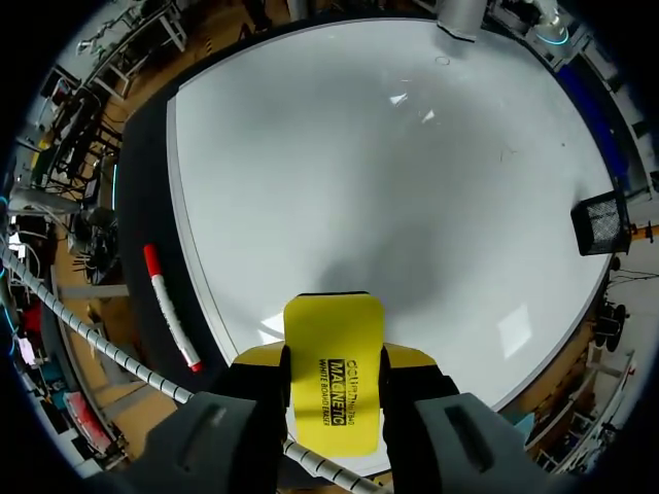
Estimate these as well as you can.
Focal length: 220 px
(1) Can you tell how far point 160,306 is from the camera?
Solution: The depth is 175 millimeters.
(2) Next, the distance between point 436,296 and the yellow eraser at 332,373.
Solution: Close to 115 millimeters.
(3) Which has the larger depth value, point 366,367 or point 478,328?
Solution: Point 478,328.
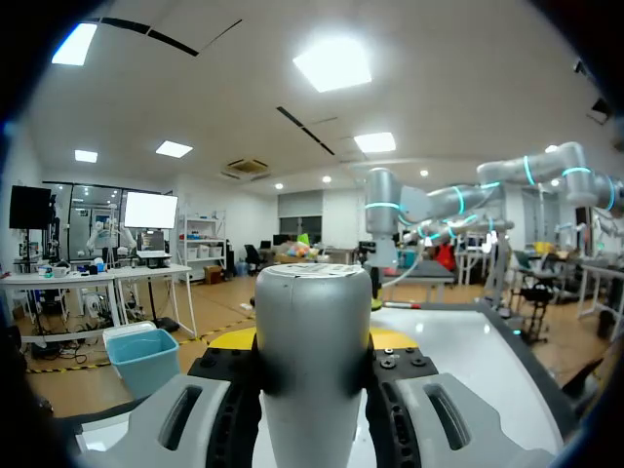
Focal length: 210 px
(4) Can you tell how far point 362,140 is from the camera?
Solution: The depth is 3001 millimeters.
(5) Next, the distance between the probe at 313,370 and point 362,140.
Solution: Close to 3456 millimeters.
(6) Which has the larger depth value, point 300,229 or the probe at 313,370?
Solution: Point 300,229.
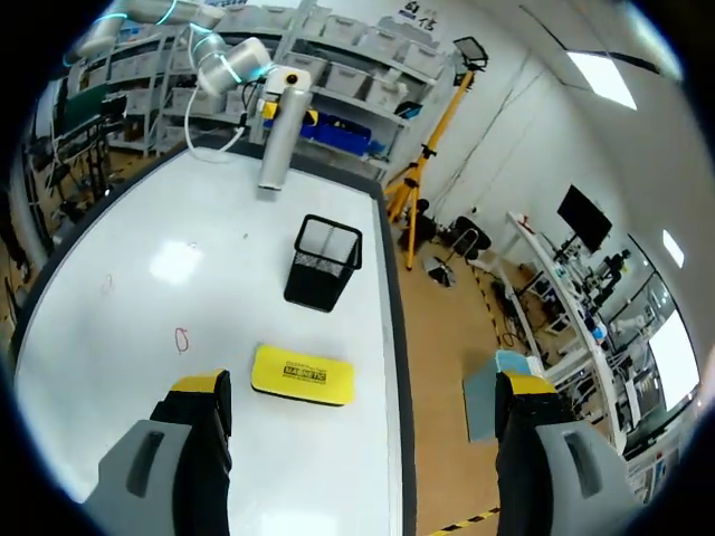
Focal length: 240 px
(7) Can you tell how far the eraser at 301,374 is from the camera?
Solution: The depth is 224 millimeters.
(8) Next, the distance between the eraser at 301,374 and point 275,180.
Solution: Close to 324 millimeters.
(9) Which has the larger depth value, point 458,271 or the holder at 325,260?
Solution: Point 458,271.
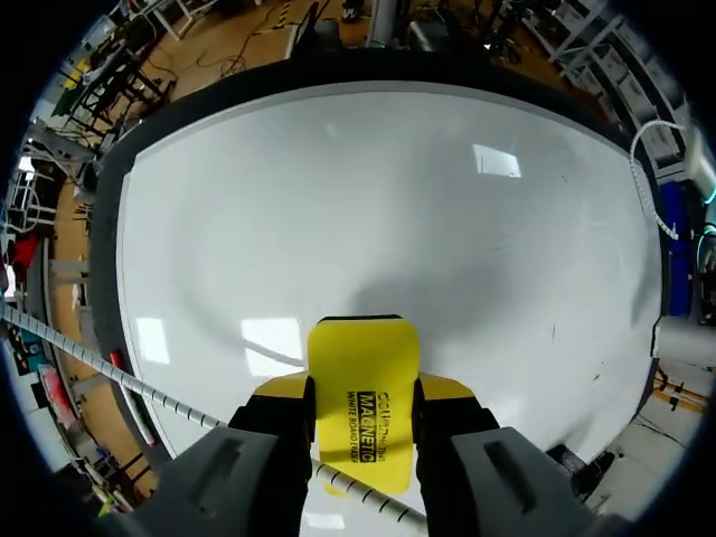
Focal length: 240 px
(10) Can you tell how far point 321,311 is from the camera?
Solution: The depth is 162 millimeters.
(11) Next, the distance between point 442,191 and point 355,254.
Solution: Close to 80 millimeters.
(12) Which has the larger depth value, the eraser at 360,392 or point 355,254?
Solution: Point 355,254.
